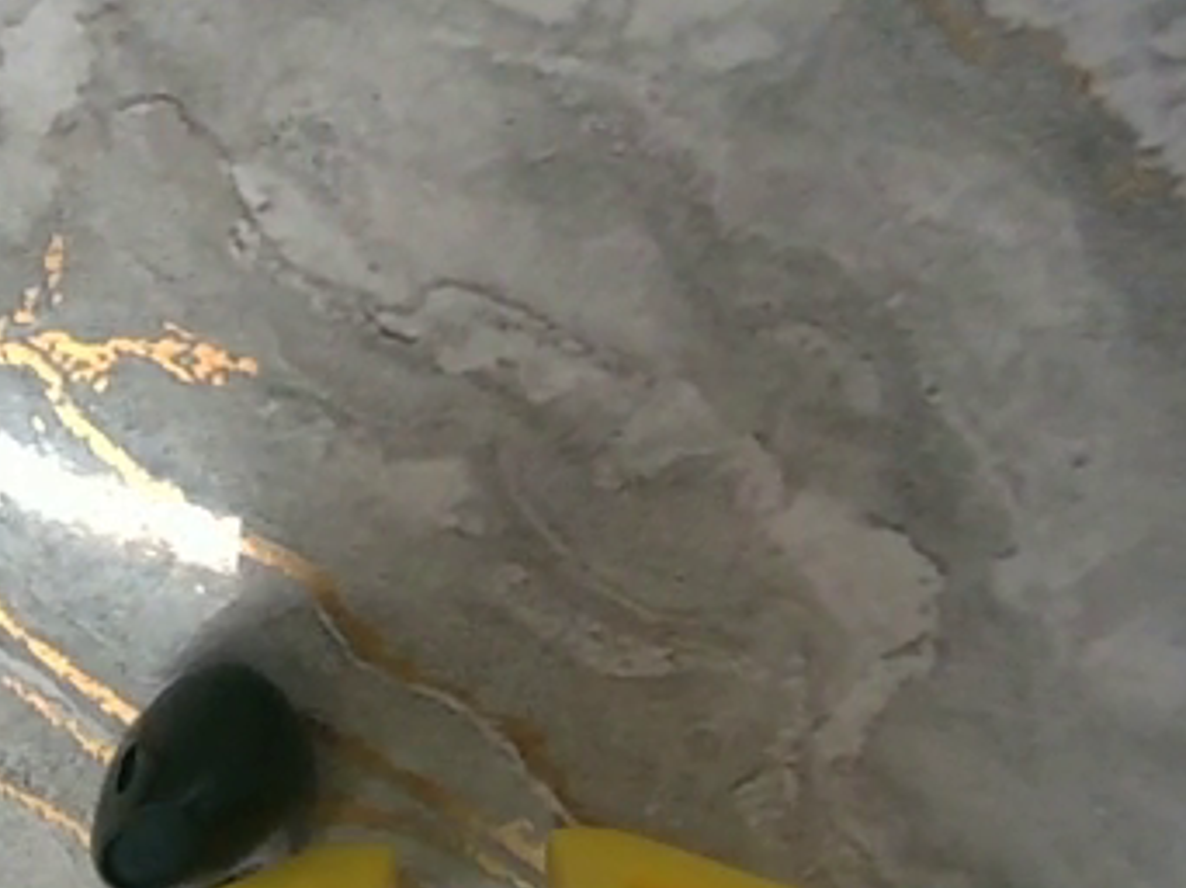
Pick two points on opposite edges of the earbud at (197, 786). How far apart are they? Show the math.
True size ≈ 1.6 cm
Edge pixels: (104, 881), (285, 699)
Size in pixels = √((285 − 104)² + (881 − 699)²) = 257 px
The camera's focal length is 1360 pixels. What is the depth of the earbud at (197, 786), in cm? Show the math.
Depth = focal length × true size / size in pixels = 1360 × 1.6 / 257 = 8.5 cm
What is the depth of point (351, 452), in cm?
8.9
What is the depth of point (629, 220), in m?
0.081
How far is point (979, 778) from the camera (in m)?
0.090
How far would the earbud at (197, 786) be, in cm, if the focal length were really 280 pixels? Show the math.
Depth = focal length × true size / size in pixels = 280 × 1.6 / 257 = 1.7 cm
